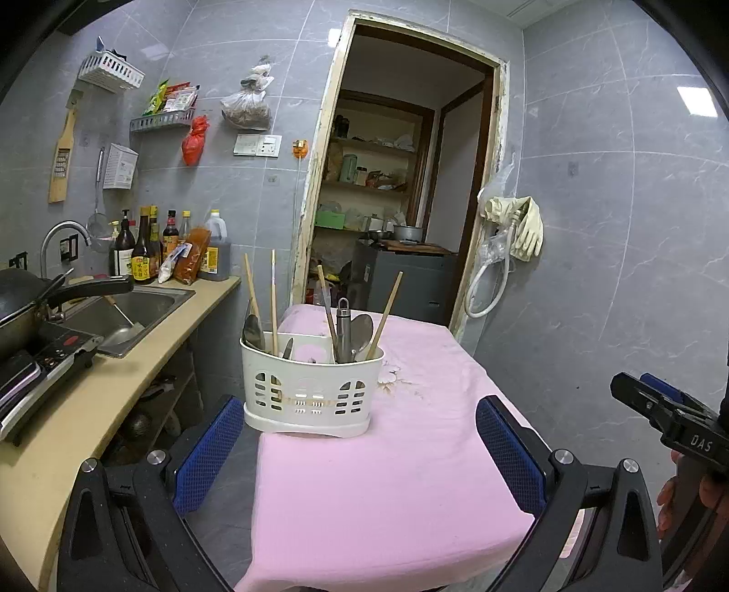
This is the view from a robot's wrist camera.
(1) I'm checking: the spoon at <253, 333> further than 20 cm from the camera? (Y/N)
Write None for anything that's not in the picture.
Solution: Y
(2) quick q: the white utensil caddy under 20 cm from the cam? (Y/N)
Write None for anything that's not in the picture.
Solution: N
